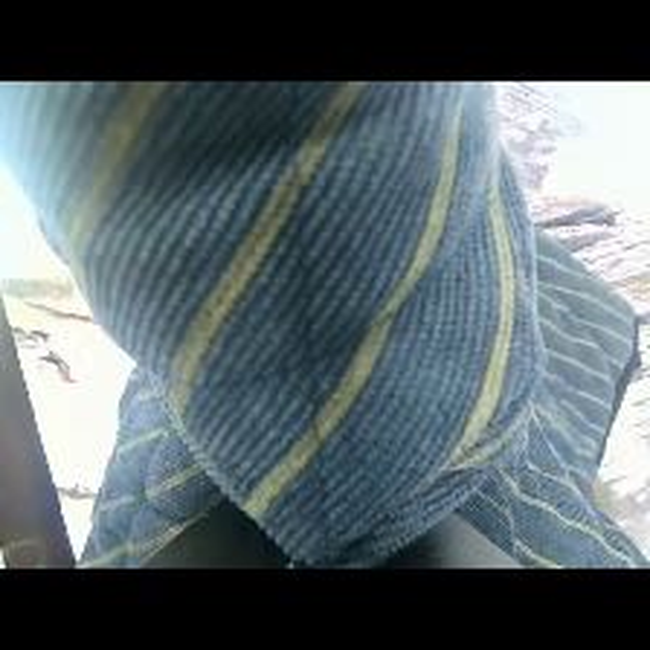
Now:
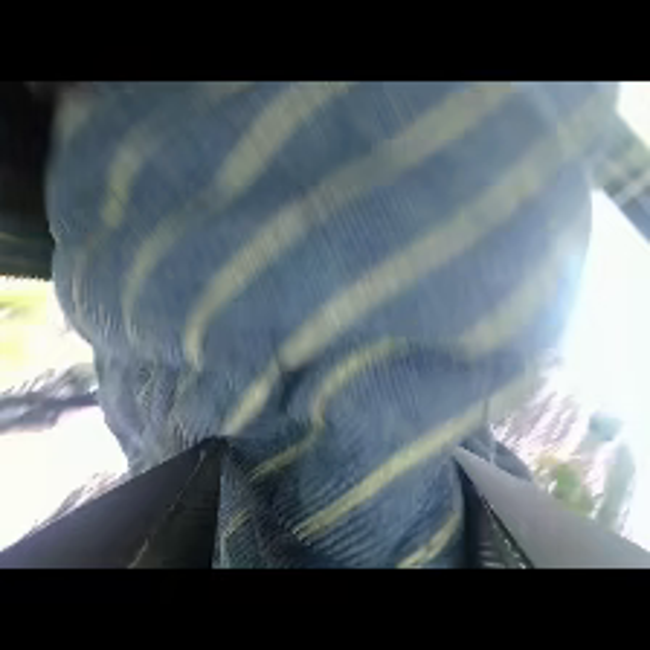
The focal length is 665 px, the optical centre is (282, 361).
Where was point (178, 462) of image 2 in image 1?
on the gripper
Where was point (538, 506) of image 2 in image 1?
on the gripper
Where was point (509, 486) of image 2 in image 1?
on the gripper
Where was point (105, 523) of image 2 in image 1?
on the gripper
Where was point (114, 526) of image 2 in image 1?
on the gripper
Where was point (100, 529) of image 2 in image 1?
on the gripper
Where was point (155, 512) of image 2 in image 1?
on the gripper
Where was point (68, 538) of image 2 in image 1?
on the gripper
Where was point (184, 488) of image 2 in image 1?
on the gripper
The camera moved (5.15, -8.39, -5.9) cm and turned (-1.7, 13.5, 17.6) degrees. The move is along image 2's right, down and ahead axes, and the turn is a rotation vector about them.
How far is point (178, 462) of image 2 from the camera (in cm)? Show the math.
Match in image 1: it moves with the camera, so can't triangulate
Depth by eye ≈ 14.6 cm
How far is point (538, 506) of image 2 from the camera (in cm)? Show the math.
Match in image 1: it moves with the camera, so can't triangulate
Depth by eye ≈ 12.5 cm
